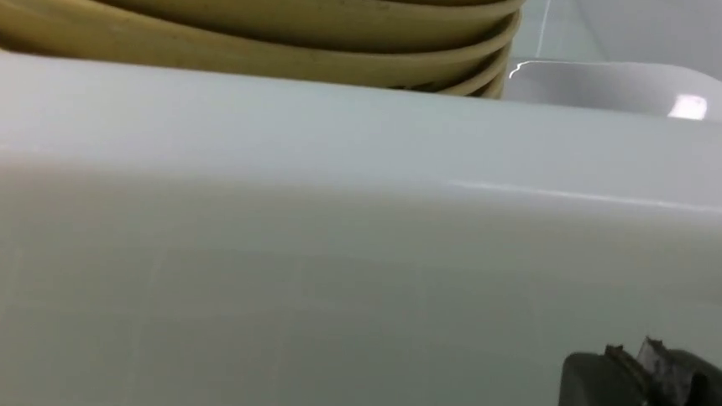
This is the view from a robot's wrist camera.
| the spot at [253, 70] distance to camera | 184 millimeters |
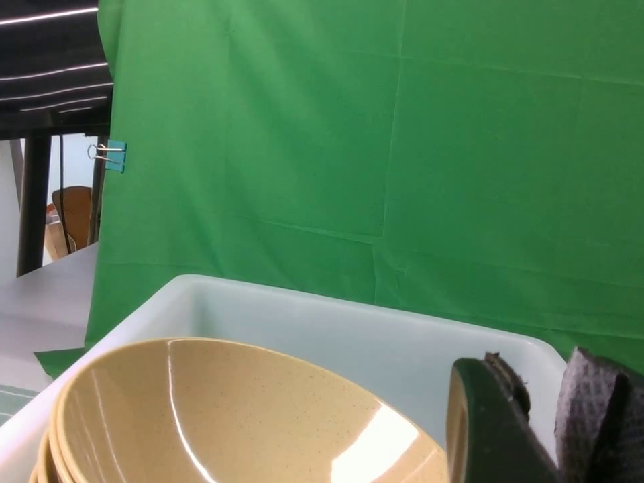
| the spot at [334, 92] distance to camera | 651 millimeters |
